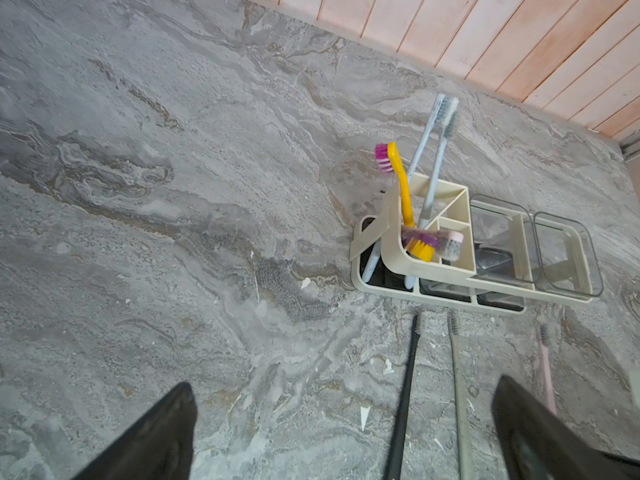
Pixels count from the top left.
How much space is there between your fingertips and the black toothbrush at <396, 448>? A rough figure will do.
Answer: 25 centimeters.
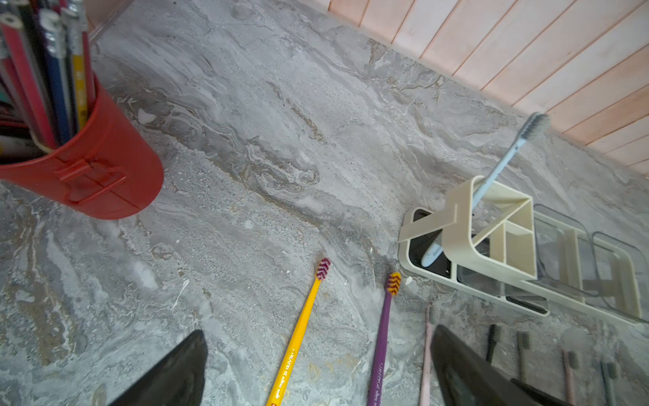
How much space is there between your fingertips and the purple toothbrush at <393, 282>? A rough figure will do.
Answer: 20 centimeters.
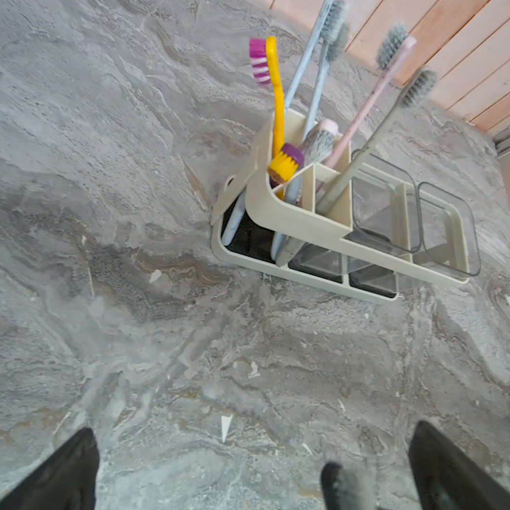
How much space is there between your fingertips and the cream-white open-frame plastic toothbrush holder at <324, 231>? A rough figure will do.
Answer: 16 centimeters.
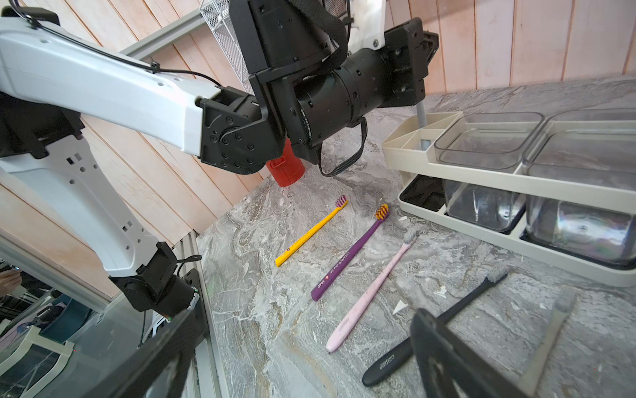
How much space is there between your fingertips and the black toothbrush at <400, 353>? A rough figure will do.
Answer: 19 centimeters.
